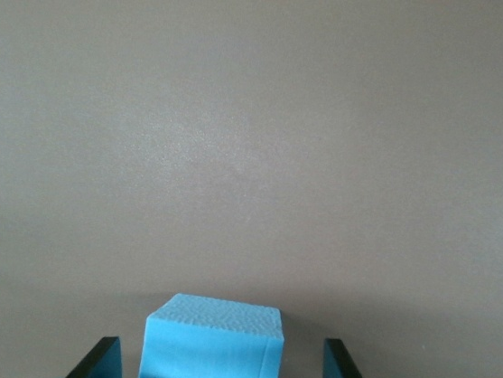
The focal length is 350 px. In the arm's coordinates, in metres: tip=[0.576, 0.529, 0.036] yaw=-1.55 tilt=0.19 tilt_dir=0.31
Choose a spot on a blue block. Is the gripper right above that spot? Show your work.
Blue block: pixel (211, 366)
Where the gripper would land: (225, 345)
Offset right in the image ≈ -0.003 m
Offset up in the image ≈ -0.002 m
Image right, in the arm's axes = (cos(yaw), sin(yaw)) = (cos(-1.55), sin(-1.55)) = (0.021, -1.000)
Image up, in the arm's axes = (-sin(yaw), cos(yaw)) = (1.000, 0.021)
Move = offset right × image right + offset up × image up = -0.003 × (0.021, -1.000) + (-0.002) × (1.000, 0.021) = (-0.002, 0.003) m
Goal = tip + move = (0.576, 0.529) + (-0.002, 0.003) = (0.574, 0.532) m
Length of the move = √((-0.002)² + 0.003²) = 0.004 m
Lined up (within 0.02 m)? 0.004 < 0.02, so yes
